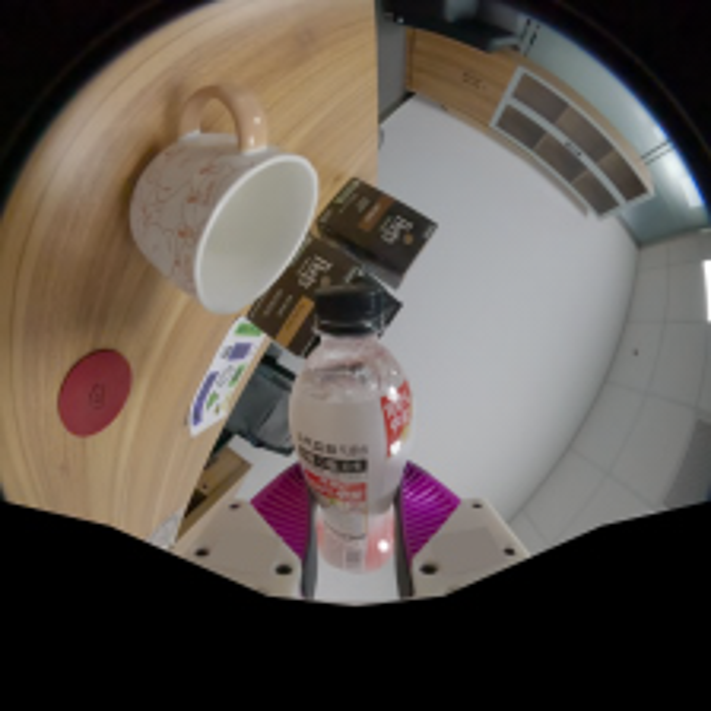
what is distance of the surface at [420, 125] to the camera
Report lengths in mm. 1488 millimetres
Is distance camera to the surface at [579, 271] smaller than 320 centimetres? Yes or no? Yes
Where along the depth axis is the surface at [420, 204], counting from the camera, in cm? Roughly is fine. 154 centimetres
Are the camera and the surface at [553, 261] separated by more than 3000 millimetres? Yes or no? No
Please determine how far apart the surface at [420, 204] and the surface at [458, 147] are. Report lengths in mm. 656 millimetres
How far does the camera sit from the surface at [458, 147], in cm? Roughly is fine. 148 centimetres
